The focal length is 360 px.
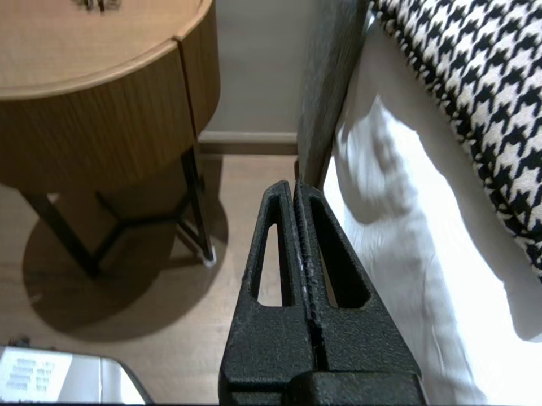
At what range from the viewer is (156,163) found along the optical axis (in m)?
0.48

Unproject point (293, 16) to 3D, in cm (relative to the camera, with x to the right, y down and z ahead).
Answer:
(4.7, -40.3, 78.6)

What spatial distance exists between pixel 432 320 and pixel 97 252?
2.524 ft

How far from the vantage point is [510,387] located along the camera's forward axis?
0.25 m

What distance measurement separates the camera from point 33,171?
1.382 ft

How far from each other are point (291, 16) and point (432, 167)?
0.59 metres

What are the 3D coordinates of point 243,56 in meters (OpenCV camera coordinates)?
(-0.066, -0.347, 0.854)

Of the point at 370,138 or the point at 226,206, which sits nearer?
the point at 370,138

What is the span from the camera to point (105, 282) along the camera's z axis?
85.7 cm

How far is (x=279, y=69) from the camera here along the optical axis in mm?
890

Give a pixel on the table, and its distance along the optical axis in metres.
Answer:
(74,141), 0.394 metres

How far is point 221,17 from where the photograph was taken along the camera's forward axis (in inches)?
30.48

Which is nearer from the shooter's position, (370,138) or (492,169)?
(492,169)

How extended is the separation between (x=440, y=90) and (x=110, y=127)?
33.8cm

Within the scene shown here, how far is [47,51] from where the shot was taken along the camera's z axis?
15.51 inches

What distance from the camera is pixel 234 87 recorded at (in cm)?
92.7

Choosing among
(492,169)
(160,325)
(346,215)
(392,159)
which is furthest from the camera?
(160,325)

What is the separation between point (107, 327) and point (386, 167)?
70.6 cm
